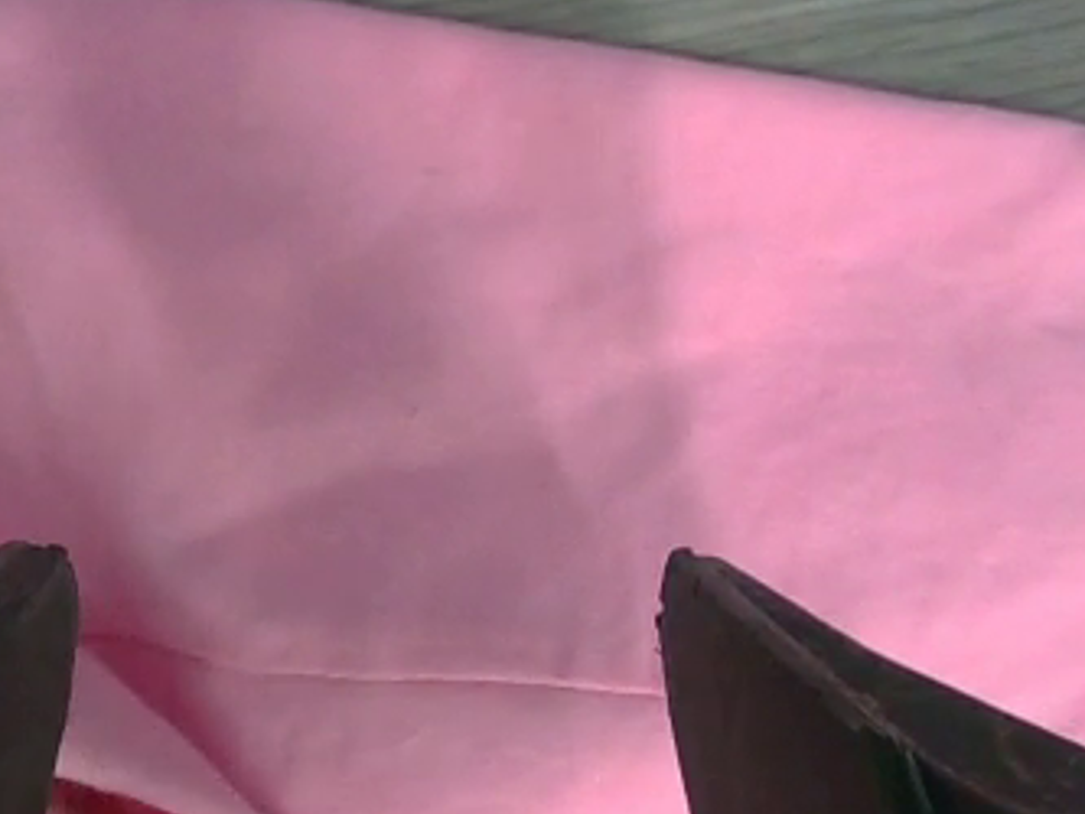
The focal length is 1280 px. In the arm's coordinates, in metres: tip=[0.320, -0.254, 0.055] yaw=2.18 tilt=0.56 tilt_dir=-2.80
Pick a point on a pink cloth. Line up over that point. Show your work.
Pink cloth: pixel (366, 330)
Spot straight below the gripper: (330, 479)
Gap right in the picture ≈ 0.006 m
Gap up in the picture ≈ 0.020 m
Picture right, in the arm's axes = (cos(yaw), sin(yaw)) = (cos(2.18), sin(2.18)) = (-0.572, 0.820)
Picture up, in the arm's axes = (-sin(yaw), cos(yaw)) = (-0.820, -0.572)
Move = gap right · picture right + gap up · picture up = 0.006 · (-0.572, 0.820) + 0.020 · (-0.820, -0.572) = (-0.020, -0.007) m
Target = tip + move = (0.320, -0.254) + (-0.020, -0.007) = (0.300, -0.261) m
Length of the move = √((-0.020)² + (-0.007)²) = 0.021 m
Lined up before moving (within 0.02 m)? 0.021 ≥ 0.02, so no
